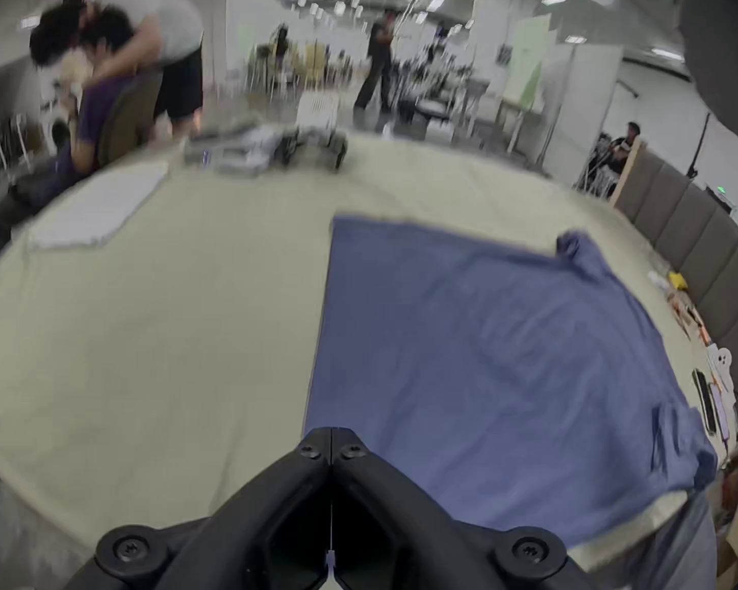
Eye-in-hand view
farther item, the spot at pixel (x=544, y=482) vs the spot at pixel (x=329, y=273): the spot at pixel (x=329, y=273)
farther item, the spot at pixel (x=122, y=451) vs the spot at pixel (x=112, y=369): the spot at pixel (x=112, y=369)
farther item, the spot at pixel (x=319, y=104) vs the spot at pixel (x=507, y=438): the spot at pixel (x=319, y=104)
